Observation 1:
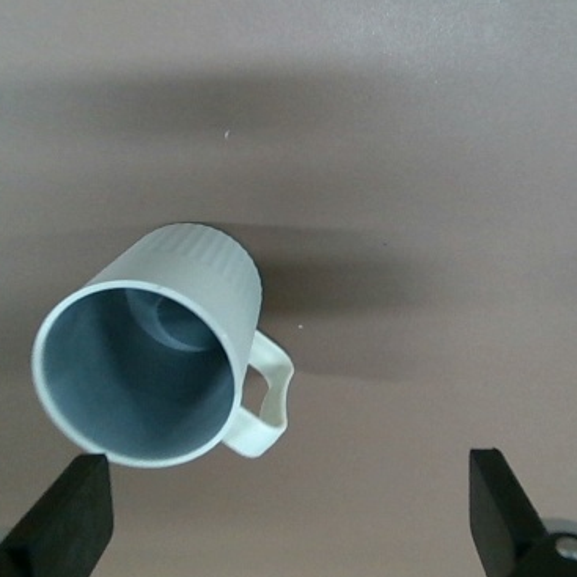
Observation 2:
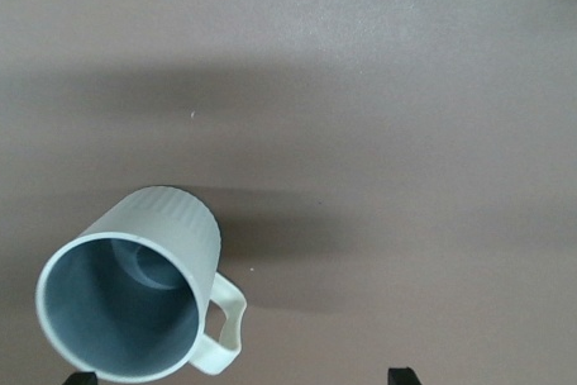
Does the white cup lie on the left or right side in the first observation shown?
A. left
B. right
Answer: A
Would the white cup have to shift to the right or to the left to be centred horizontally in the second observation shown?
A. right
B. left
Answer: A
